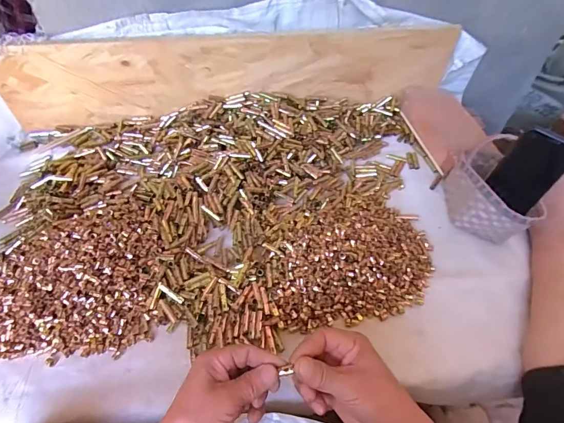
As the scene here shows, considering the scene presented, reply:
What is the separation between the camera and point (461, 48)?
0.727 meters

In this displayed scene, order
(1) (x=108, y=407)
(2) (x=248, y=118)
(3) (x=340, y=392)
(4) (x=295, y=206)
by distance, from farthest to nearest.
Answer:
(2) (x=248, y=118), (4) (x=295, y=206), (1) (x=108, y=407), (3) (x=340, y=392)

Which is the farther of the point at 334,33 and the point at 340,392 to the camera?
the point at 334,33

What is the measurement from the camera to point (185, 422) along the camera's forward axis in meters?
0.315

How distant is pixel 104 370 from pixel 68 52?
0.562 meters

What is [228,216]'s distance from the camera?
0.624 metres

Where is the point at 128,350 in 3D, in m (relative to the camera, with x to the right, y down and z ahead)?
(-0.209, 0.189, 0.480)

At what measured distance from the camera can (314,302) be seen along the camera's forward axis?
505 millimetres

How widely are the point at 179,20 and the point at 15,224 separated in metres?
0.471

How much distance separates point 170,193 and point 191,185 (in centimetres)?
3.9

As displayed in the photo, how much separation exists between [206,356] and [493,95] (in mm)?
869

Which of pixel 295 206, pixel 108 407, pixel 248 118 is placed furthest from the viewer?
pixel 248 118

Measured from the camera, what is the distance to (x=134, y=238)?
54.2 cm

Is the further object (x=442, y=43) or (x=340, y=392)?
(x=442, y=43)

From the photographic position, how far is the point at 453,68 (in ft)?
2.480

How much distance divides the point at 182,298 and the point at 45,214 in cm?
29.9

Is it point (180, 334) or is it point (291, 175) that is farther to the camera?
point (291, 175)

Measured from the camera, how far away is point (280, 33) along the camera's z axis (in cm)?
65.9

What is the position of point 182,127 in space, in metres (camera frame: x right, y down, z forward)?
(-0.212, -0.178, 0.753)

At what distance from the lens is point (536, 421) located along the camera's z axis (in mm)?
402

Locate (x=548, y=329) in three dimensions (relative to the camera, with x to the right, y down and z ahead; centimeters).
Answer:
(33.5, 14.8, 44.8)

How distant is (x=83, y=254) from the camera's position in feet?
1.665

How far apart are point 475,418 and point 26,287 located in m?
0.972
